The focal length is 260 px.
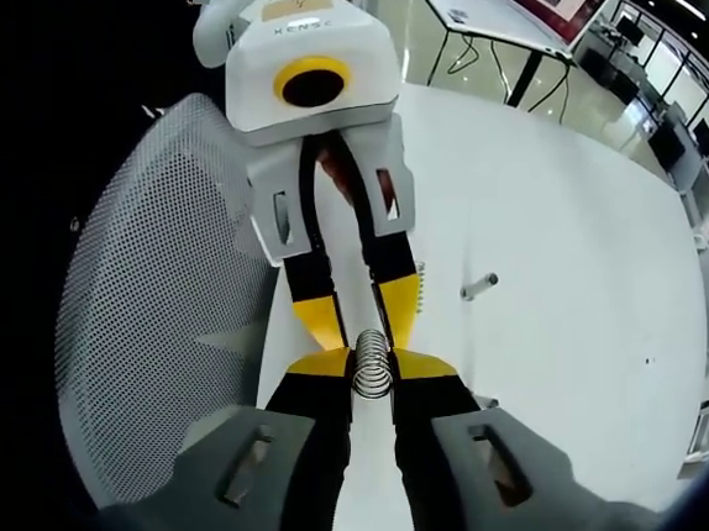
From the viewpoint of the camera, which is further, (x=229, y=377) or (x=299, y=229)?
(x=229, y=377)

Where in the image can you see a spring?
(372, 363)

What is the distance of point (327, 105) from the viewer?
0.291 feet

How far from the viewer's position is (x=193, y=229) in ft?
0.641

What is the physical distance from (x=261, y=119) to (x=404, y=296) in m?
0.108

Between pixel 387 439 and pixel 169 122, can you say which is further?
pixel 387 439

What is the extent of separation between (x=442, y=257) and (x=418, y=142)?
0.614ft

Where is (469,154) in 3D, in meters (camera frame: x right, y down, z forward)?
(0.177, -0.167, 0.348)

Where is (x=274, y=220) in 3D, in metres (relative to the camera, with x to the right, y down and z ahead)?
(-0.038, -0.021, 0.120)

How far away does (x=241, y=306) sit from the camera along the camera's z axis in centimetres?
25.5

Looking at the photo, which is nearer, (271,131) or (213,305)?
(271,131)

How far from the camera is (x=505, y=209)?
313 mm

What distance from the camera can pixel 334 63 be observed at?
0.216ft

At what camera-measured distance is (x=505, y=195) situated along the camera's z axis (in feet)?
1.057

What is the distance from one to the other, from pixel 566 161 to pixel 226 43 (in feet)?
1.838

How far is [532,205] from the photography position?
319mm

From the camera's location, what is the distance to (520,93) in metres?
0.557

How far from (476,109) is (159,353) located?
1.930 feet
